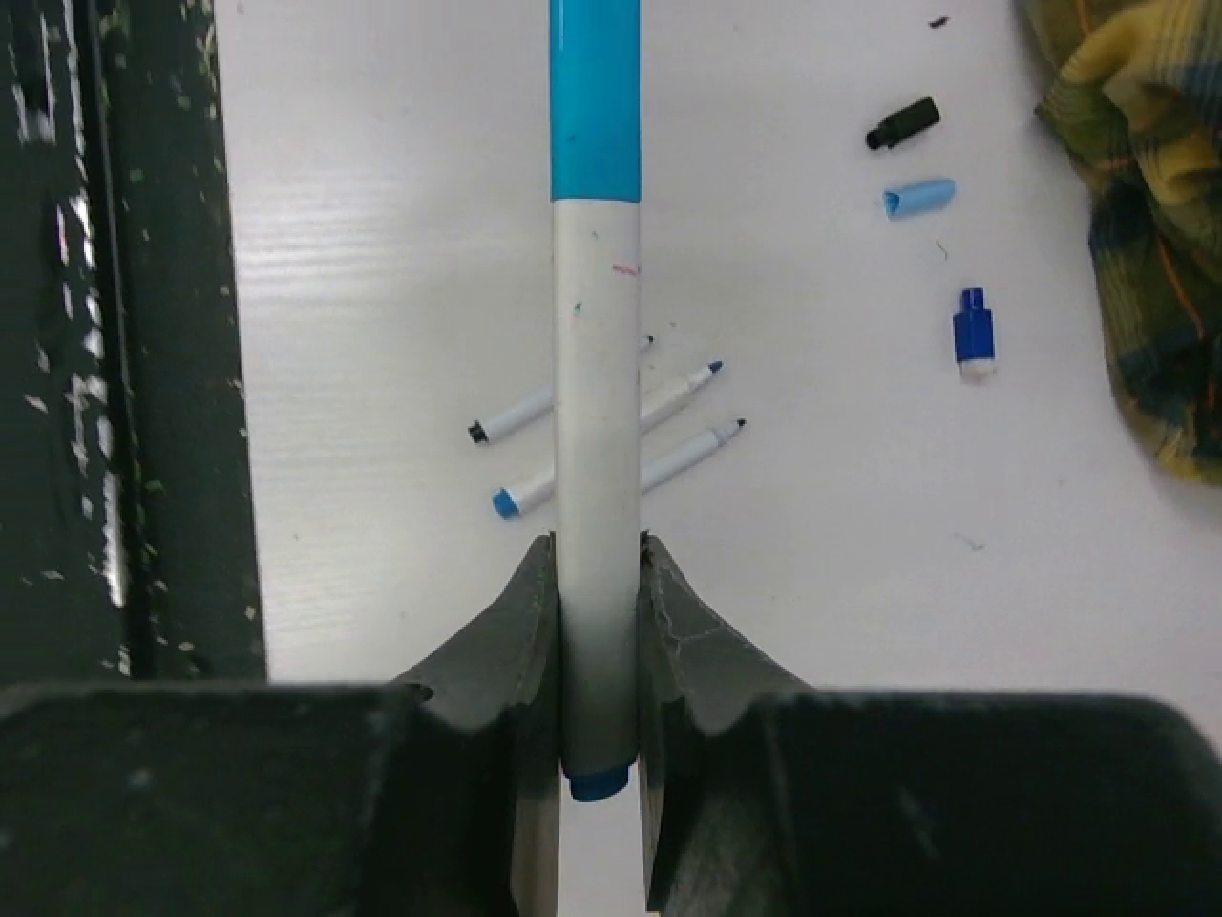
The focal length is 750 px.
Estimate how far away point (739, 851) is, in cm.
5.0
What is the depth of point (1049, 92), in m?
0.325
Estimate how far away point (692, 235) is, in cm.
31.8
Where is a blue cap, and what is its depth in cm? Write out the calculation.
Position in the image: (930, 195)
Edge pixels: (884, 205), (955, 191)
Span in pixels = √((955 - 884)² + (205 - 191)²) = 72 px
Actual span ≈ 3.3 cm
Depth = focal length · actual span / span in pixels = 750 · 3.3 / 72 = 34.4 cm
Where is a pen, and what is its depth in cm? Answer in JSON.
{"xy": [485, 430], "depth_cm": 29.1}
